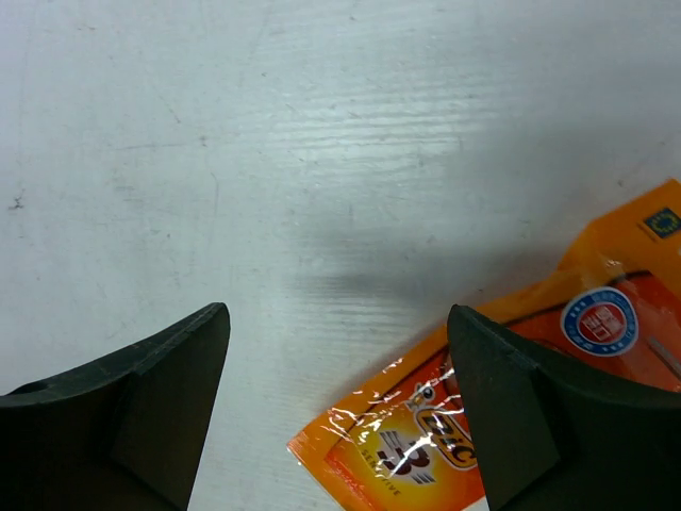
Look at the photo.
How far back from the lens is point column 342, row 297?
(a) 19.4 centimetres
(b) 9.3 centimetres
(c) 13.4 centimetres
a
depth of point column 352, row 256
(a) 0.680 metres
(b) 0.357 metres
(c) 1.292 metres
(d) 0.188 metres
d
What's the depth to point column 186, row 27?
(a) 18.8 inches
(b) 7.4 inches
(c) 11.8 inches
b
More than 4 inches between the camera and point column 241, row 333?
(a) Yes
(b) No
a
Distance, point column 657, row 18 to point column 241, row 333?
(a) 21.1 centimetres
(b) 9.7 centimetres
a
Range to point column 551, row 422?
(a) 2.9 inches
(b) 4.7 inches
a
